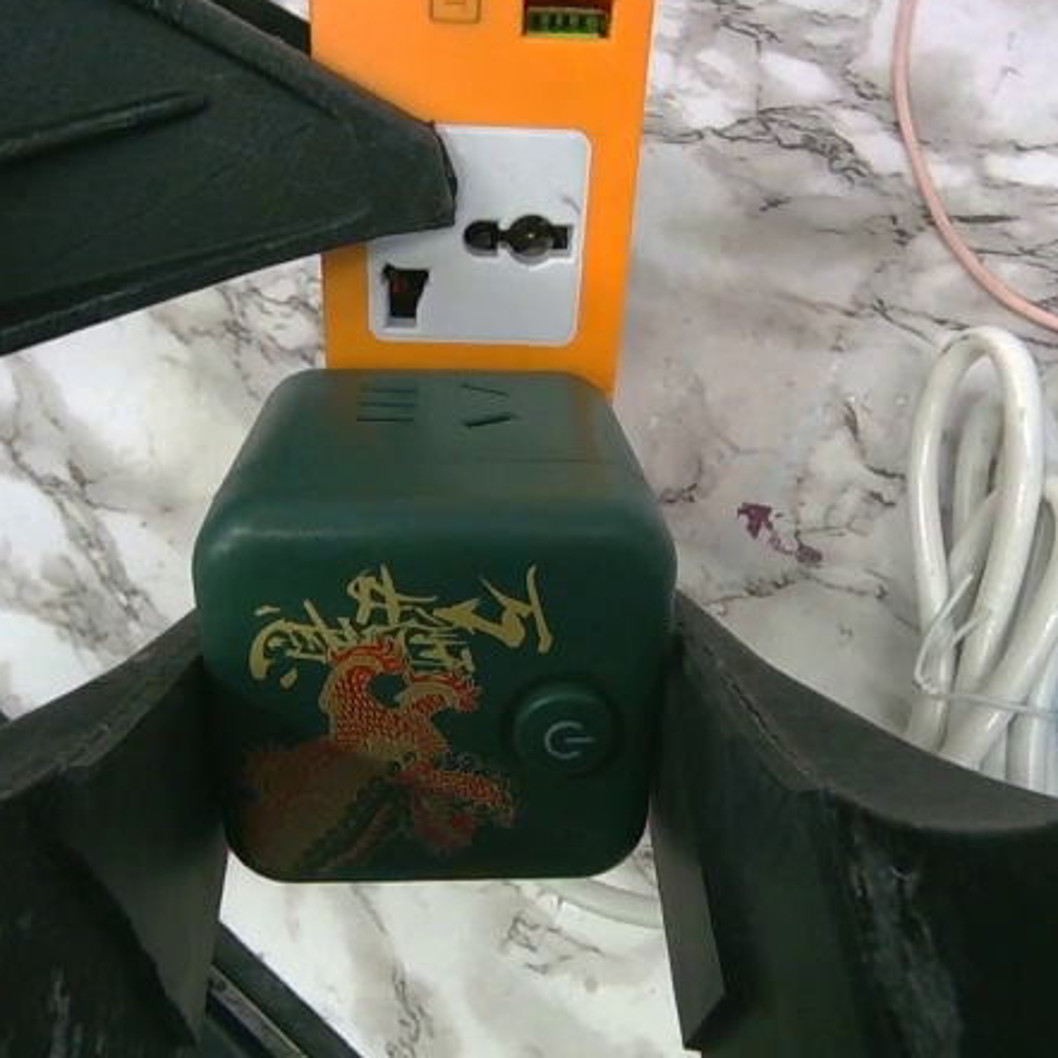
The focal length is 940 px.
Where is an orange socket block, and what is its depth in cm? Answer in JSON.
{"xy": [482, 17], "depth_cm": 13.1}
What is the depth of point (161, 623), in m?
0.341
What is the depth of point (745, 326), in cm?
25.7
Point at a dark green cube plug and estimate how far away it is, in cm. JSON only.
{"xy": [434, 561], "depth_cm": 10.4}
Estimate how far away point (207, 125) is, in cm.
12.7
